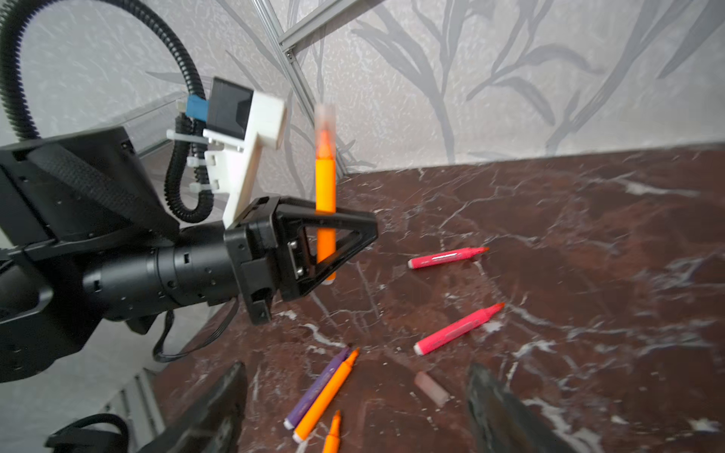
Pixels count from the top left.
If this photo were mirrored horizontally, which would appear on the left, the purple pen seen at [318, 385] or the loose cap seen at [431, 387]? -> The loose cap
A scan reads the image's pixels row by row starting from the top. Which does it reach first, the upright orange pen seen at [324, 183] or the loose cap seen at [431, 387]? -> The upright orange pen
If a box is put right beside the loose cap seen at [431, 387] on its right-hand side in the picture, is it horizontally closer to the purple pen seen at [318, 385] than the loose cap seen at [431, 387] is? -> No
